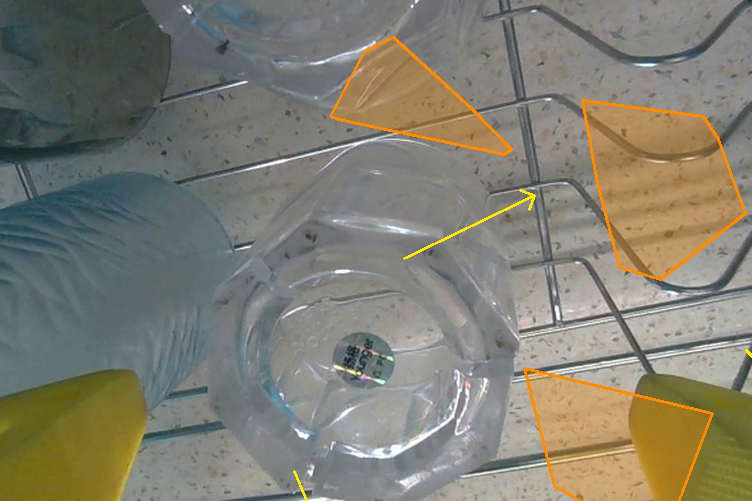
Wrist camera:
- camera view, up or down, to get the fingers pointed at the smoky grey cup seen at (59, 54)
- Up.
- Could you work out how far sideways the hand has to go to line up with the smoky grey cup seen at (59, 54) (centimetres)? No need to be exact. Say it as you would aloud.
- Eight centimetres left.
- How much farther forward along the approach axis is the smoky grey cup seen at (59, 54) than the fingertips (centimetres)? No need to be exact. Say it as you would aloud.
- Six centimetres.
